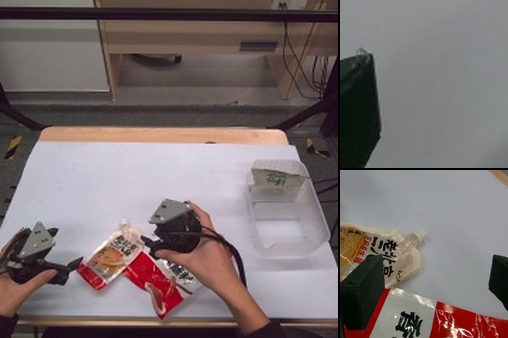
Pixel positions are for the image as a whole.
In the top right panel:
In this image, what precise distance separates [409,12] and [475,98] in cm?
6.7

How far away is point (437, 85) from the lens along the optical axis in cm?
17.4

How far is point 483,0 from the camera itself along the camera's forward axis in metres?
0.19

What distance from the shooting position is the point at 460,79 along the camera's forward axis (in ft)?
0.56

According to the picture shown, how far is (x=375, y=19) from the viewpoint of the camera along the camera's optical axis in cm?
20.6

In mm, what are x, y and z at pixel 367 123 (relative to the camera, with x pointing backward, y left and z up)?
(-92, 13, -9)

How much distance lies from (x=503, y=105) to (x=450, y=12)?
62 millimetres

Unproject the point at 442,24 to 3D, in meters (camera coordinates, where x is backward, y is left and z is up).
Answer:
(-0.190, -0.010, 0.031)

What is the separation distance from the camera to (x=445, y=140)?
16.0 cm

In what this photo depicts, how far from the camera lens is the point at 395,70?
186 mm

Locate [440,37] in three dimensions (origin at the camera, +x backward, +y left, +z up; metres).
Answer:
(-0.186, -0.009, 0.024)

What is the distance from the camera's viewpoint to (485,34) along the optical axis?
0.18 meters

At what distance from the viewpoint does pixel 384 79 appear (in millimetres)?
185

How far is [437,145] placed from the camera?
16.0cm
